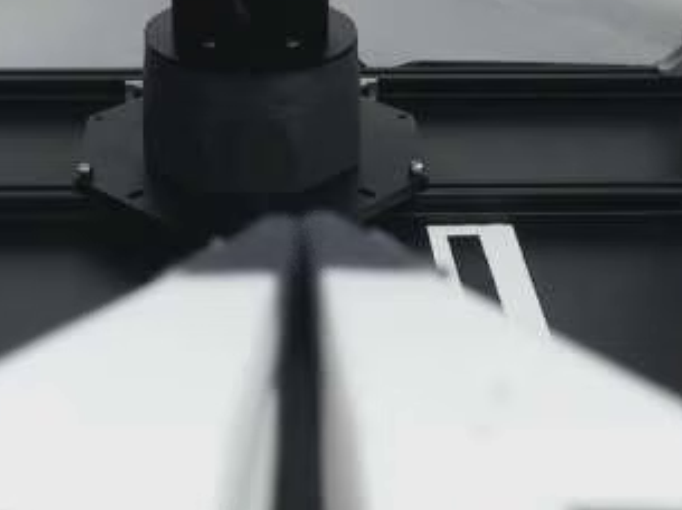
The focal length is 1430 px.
camera to the surface at column 61, row 227 distance pls
(Unit: cm)
73.9
How far from the surface at column 21, row 108 is the surface at column 180, row 227? (Unit: cm)
25.2
If I'm looking through this camera, how far away is the surface at column 21, row 108? (Unit: cm)
88.0
Compute the depth of the surface at column 580, row 43 in camera coordinates. (Unit: cm)
99.6
Can you tell me whether the surface at column 564, row 10 or the surface at column 180, row 227 is closer to the camera?
surface at column 180, row 227
